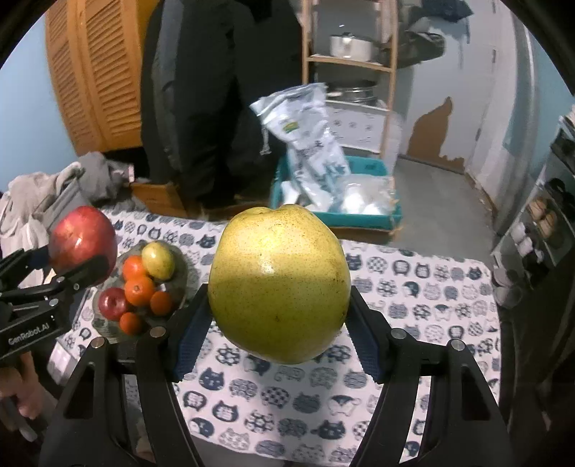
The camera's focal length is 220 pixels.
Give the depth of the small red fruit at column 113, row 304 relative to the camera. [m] Roughly 0.321 metres.
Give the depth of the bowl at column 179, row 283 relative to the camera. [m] Roughly 0.407 metres.
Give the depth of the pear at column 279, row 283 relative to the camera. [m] Roughly 0.079 metres.
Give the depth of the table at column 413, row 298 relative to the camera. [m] Roughly 0.360 metres.
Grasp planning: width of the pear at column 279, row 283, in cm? Probably around 6.2 centimetres.
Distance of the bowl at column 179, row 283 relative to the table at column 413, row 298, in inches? Estimated: 18.3 inches.
